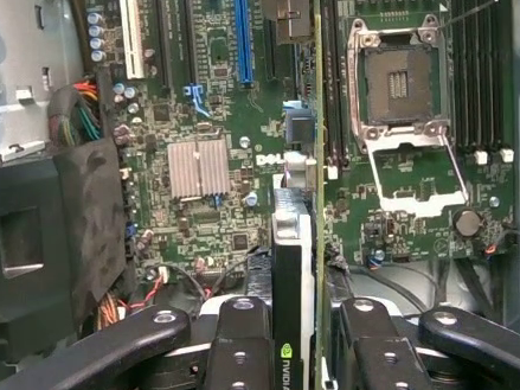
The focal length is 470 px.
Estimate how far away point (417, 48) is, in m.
0.36
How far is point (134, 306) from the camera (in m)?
0.34
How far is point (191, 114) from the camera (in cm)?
35.7
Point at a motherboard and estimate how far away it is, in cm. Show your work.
Position in the image: (211, 97)
Edge pixels: (115, 105), (510, 50)
Span in pixels = √((510 − 115)² + (105 − 50)²) = 399 px
True span ≈ 30.5 cm
Distance from the camera = focal length × true span ÷ span in pixels = 470 × 30.5 ÷ 399 = 35.9 cm
